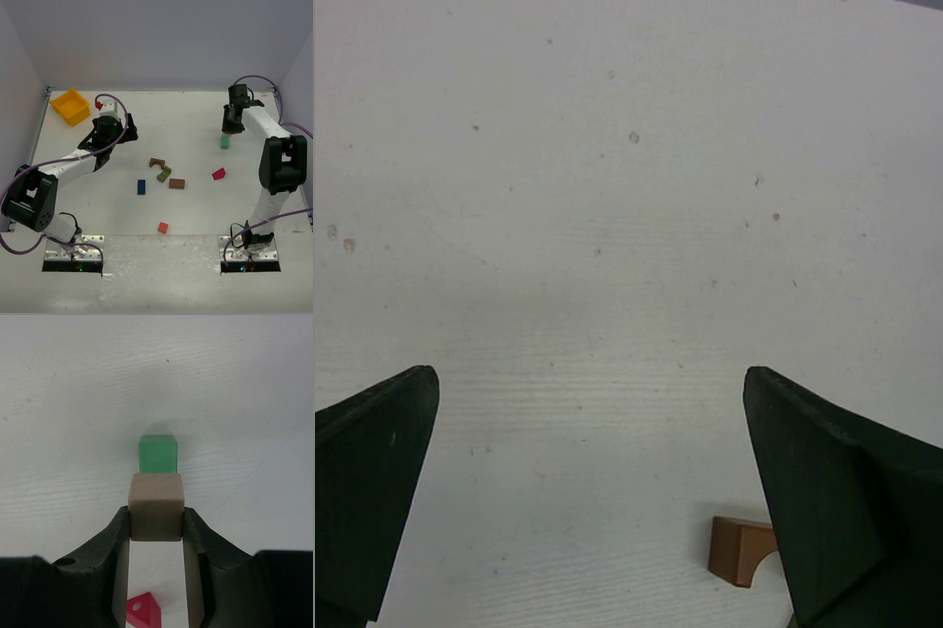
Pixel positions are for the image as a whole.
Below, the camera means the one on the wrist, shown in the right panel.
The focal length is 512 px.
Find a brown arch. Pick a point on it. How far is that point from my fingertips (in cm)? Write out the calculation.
Where the fingertips would meet: pixel (584, 402), depth ≈ 14.8 cm
Brown arch: pixel (743, 548), depth ≈ 25.6 cm
Forward = object depth - fingertip depth = 25.6 - 14.8 = 10.8 cm
Right of the fingertips ≈ 7.4 cm
Down from the fingertips ≈ 9.2 cm
Straight-line distance = √(forward² + right² + down²) = √(10.8² + 7.4² + 9.2²) = 16.0 cm
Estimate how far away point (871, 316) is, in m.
0.349
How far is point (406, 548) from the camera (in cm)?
24.1
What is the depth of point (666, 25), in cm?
35.4
